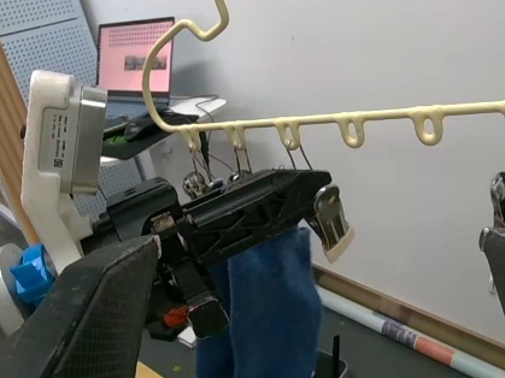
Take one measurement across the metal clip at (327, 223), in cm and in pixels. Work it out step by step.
True size ≈ 1.7 cm
Edge pixels: (312, 228), (345, 218)
Size in pixels = √((345 − 312)² + (228 − 218)²) = 34 px
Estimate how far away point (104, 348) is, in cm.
7.3
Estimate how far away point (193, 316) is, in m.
0.20
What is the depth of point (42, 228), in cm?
16.5
